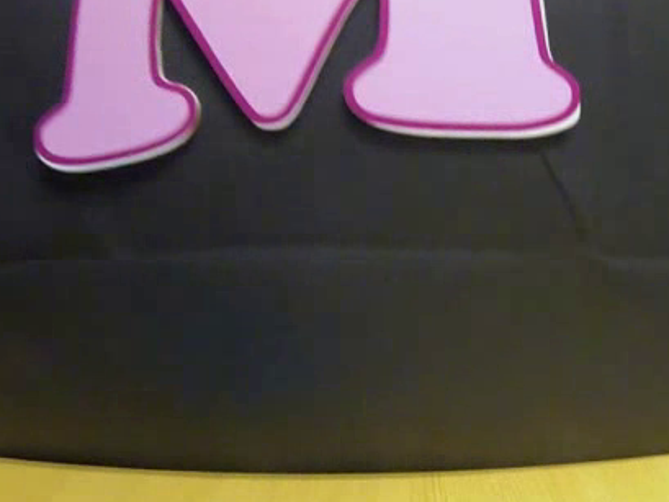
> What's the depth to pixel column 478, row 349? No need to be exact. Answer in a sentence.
Measured from the camera, pixel column 478, row 349 is 371 millimetres away.
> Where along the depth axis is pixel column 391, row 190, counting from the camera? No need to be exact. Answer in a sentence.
From where the picture was taken, pixel column 391, row 190 is about 337 millimetres away.
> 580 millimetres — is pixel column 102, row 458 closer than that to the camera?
Yes
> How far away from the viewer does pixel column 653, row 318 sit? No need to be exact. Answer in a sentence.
Pixel column 653, row 318 sits 353 millimetres from the camera.
